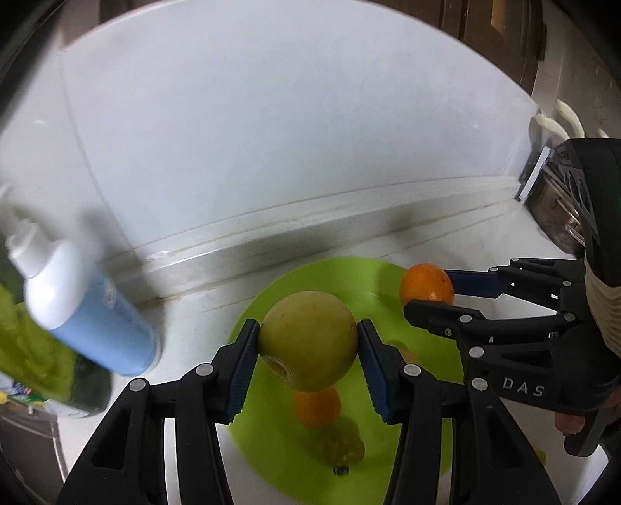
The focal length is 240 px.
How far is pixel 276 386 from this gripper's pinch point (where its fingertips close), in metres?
0.070

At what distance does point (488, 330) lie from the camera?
0.084 meters

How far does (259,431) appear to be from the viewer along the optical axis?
0.134 metres

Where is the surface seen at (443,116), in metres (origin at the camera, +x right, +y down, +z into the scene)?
(0.149, -0.161, 0.193)

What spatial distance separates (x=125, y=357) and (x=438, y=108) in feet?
1.192

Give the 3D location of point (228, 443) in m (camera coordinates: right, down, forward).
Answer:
(-0.061, 0.137, 0.137)

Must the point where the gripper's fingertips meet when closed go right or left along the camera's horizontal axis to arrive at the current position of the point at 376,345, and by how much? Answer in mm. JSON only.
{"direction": "right", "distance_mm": 29}

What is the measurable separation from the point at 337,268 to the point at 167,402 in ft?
0.606

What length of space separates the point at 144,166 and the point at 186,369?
0.545ft

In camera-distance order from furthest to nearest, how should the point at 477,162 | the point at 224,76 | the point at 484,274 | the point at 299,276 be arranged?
the point at 477,162 → the point at 299,276 → the point at 484,274 → the point at 224,76

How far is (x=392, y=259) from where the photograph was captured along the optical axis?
26.1 cm

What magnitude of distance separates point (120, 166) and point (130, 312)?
0.106 meters

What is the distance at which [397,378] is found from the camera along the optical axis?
7.2cm

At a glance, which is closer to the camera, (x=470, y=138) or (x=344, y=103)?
(x=344, y=103)

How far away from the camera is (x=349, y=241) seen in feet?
0.878

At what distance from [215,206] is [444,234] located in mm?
291

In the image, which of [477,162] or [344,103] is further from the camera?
[477,162]

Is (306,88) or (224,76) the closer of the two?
(224,76)

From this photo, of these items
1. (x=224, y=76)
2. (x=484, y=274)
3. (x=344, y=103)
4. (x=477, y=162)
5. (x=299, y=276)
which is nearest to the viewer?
(x=224, y=76)

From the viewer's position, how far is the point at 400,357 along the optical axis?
0.275 ft

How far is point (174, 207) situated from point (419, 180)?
269 mm

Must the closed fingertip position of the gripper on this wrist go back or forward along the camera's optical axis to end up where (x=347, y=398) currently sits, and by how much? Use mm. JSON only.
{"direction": "forward", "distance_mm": 32}

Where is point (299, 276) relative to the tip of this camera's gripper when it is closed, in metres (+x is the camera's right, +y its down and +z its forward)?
(-0.007, -0.024, 0.085)

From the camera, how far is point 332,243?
25.8 centimetres

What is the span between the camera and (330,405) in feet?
0.447

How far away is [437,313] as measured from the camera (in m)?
0.122

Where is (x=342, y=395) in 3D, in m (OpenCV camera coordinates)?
(0.027, 0.102, 0.163)
